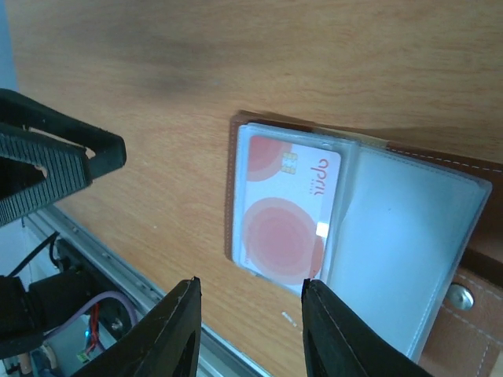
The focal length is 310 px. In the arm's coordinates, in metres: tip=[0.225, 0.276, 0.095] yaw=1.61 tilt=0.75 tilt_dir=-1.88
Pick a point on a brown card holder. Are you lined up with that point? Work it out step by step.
Brown card holder: at (464, 347)
Spot straight below the gripper: (348, 233)
Offset right in the picture ≈ 0.051 m
Offset up in the picture ≈ -0.034 m
Picture right, in the arm's axes = (cos(yaw), sin(yaw)) = (cos(1.61), sin(1.61)) = (-0.039, 0.999)
Picture up, in the arm's axes = (-sin(yaw), cos(yaw)) = (-0.999, -0.039)
Move = offset right × picture right + offset up × picture up = 0.051 × (-0.039, 0.999) + (-0.034) × (-0.999, -0.039) = (0.032, 0.052) m
Goal = tip + move = (0.225, 0.276) + (0.032, 0.052) = (0.257, 0.328) m
Length of the move = √(0.032² + 0.052²) = 0.061 m
Lined up (within 0.02 m)? 0.061 ≥ 0.02, so no
